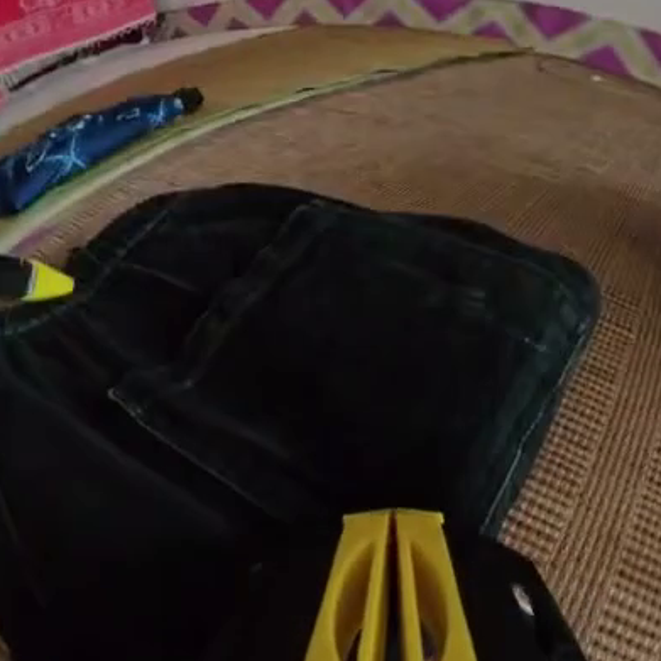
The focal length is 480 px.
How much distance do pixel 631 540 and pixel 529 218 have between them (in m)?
0.385

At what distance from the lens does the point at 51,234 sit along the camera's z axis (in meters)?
0.606

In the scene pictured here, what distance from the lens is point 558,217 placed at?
52.9 centimetres

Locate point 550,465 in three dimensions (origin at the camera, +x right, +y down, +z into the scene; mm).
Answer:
(139, 79, 276)

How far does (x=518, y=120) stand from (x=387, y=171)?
15.18 inches

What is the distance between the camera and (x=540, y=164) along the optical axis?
665mm

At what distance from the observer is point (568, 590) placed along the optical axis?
8.25 inches

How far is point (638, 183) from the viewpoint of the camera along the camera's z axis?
0.648 metres

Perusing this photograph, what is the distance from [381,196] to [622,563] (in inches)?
18.01

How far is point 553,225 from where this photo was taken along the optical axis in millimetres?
513

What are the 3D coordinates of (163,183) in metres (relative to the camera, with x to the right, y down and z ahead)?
(-0.228, -0.213, 0.669)

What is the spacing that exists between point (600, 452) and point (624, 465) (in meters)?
0.019

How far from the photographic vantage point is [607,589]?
20.8 centimetres

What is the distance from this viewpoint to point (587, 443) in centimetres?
28.7

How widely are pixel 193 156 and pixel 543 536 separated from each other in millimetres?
717

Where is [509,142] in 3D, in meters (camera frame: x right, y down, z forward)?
(0.262, -0.313, 0.738)

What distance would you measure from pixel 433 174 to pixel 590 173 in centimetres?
24.8

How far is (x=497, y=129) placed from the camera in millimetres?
792
